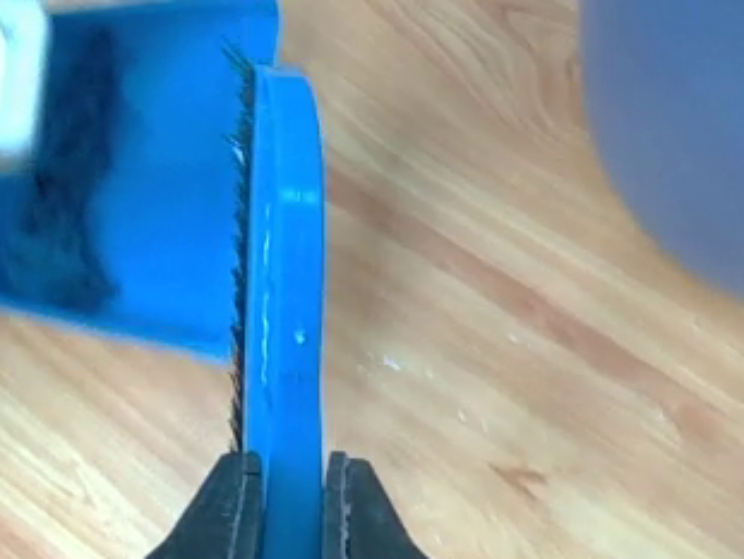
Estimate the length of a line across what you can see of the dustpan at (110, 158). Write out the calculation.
Actual size ~ 11.9 cm
Endpoints: (85, 330), (135, 1)
Size in the image = sqrt((135 - 85)**2 + (330 - 1)**2) = 333 px
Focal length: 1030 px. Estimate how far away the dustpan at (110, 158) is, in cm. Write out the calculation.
Distance = focal length * actual size / size in the image = 1030 * 11.9 / 333 = 36.8 cm
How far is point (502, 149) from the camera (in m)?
0.458
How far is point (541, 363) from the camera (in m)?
0.442
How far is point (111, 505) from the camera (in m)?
0.473
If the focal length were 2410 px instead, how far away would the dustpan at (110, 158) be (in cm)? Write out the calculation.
Distance = focal length * actual size / size in the image = 2410 * 11.9 / 333 = 86.1 cm
